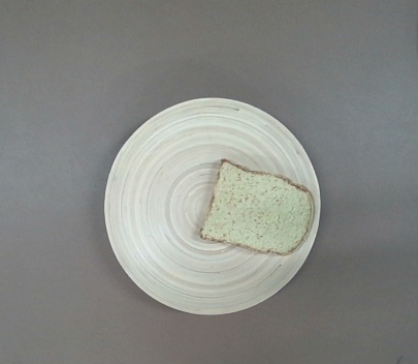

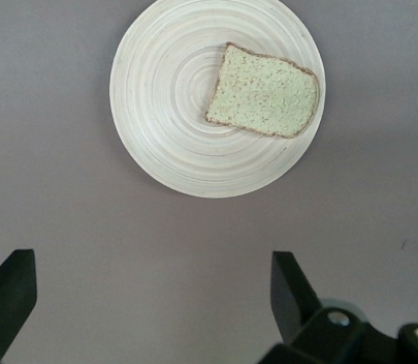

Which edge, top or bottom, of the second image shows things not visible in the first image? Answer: Bottom
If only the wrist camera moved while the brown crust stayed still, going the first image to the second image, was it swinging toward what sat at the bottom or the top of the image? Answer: The bottom
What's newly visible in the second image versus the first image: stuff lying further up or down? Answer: Down
